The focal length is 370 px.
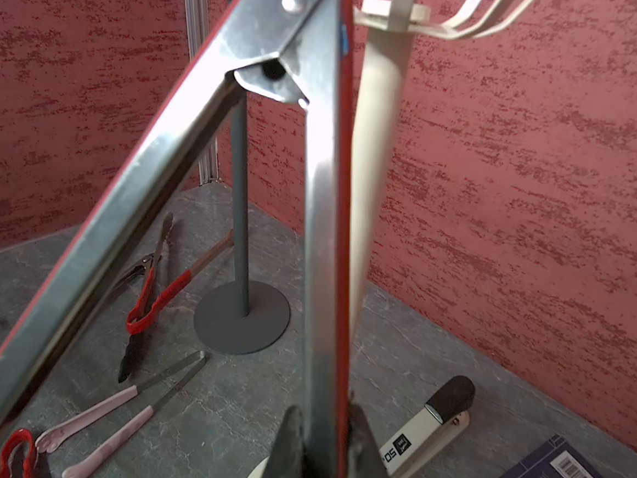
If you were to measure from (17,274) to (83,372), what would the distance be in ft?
0.817

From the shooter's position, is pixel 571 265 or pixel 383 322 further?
pixel 383 322

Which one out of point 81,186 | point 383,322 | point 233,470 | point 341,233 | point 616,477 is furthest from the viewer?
point 81,186

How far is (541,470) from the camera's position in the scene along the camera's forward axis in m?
0.409

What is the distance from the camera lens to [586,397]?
462 millimetres

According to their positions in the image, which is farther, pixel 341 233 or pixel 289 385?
pixel 289 385

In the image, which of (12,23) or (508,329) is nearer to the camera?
(508,329)

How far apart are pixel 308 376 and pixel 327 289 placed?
0.058ft

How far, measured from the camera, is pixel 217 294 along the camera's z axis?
58.9 centimetres

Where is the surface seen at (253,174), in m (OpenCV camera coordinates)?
(-0.149, -0.139, 0.833)

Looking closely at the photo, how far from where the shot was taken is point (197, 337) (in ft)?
1.714

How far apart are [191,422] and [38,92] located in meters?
0.597

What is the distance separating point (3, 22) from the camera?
569 mm

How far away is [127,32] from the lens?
0.695 meters

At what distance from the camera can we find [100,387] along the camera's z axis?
1.486ft

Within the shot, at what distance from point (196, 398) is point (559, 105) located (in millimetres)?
504

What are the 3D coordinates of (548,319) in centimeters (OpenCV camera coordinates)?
(28.3, 9.1, 45.9)

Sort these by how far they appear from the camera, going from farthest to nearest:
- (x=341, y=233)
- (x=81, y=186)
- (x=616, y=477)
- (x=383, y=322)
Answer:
(x=81, y=186), (x=383, y=322), (x=616, y=477), (x=341, y=233)

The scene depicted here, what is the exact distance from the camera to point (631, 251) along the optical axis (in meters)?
0.376

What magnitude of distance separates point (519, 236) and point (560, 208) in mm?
56

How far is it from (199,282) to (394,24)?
556mm

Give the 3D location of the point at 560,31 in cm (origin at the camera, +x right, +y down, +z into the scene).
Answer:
(23.6, -18.9, 35.2)

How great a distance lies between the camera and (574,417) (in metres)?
0.473
